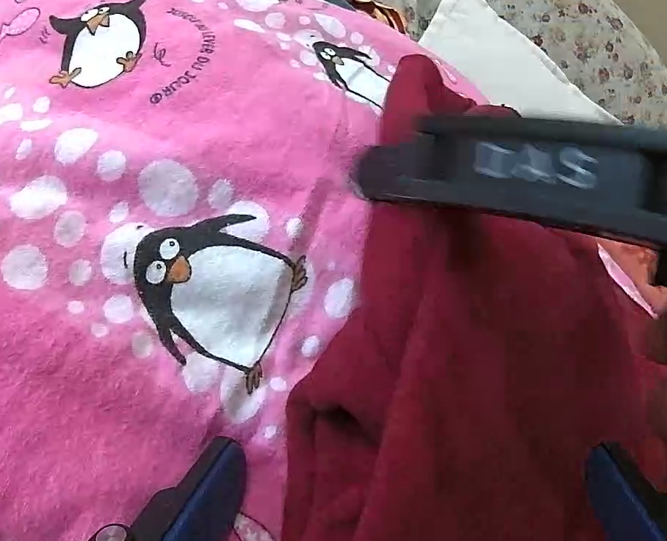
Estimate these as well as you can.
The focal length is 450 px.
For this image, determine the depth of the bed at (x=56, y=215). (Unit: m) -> about 0.112 m
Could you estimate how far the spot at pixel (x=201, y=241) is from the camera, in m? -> about 0.128 m
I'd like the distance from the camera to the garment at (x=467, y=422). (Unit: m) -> about 0.115 m
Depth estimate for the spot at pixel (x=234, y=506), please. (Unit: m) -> about 0.099 m
